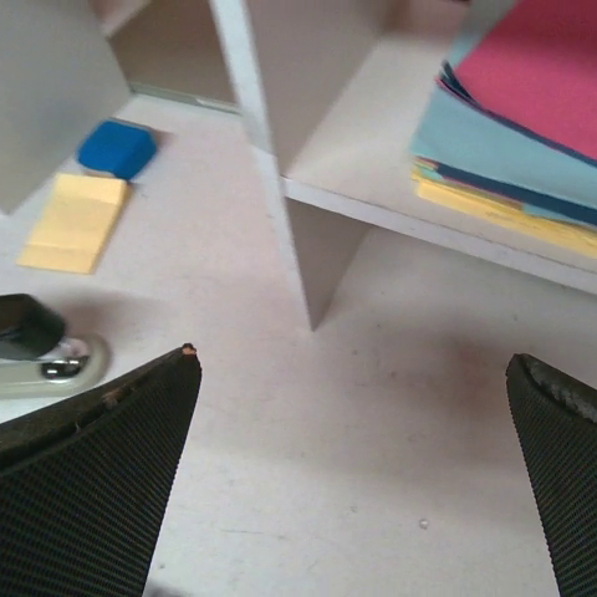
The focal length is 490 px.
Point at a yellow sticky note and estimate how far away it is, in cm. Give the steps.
Location: (70, 235)
Edge pixels: (53, 269), (96, 176)
Size in pixels = sqrt((96 - 53)**2 + (269 - 176)**2) = 102 px
Real size ~ 7.3 cm
Distance = focal length * real size / size in pixels = 490 * 7.3 / 102 = 35.1 cm
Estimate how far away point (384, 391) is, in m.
0.274
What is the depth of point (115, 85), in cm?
40.0
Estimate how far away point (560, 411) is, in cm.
11.3
